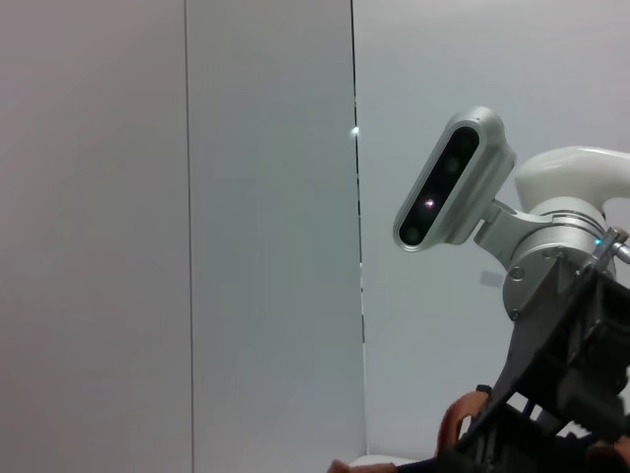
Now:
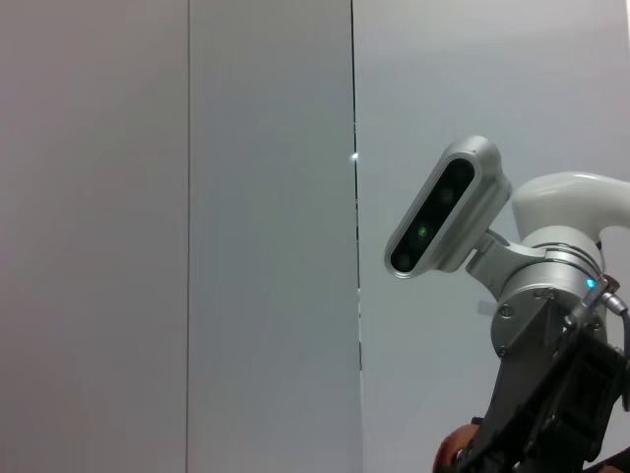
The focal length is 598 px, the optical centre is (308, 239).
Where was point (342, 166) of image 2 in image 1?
[342, 145]
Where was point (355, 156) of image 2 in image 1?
[356, 130]
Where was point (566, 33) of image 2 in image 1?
[569, 2]
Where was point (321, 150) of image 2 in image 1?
[321, 126]
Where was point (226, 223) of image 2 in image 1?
[228, 200]
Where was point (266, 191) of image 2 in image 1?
[267, 168]
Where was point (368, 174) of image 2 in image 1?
[369, 150]
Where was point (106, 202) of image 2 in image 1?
[107, 180]
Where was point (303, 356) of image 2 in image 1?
[307, 332]
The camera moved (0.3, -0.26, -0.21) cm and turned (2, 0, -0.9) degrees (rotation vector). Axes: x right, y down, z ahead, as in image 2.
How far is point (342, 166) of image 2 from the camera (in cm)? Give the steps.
Same point in image 1: (342, 145)
Lens distortion: small
Corrected for the turn = (342, 145) rotated by (-2, 0, 0.9) degrees = (343, 167)
Disparity in x = 343 - 342 = 1 px, too small to triangulate
Estimated depth ~ 94.3 cm
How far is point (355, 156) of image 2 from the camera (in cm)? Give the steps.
Same point in image 1: (356, 130)
Lens distortion: small
Corrected for the turn = (356, 130) rotated by (-2, 0, 0.9) degrees = (357, 152)
Disparity in y = 152 - 156 = -4 px, too small to triangulate
Estimated depth ~ 98.6 cm
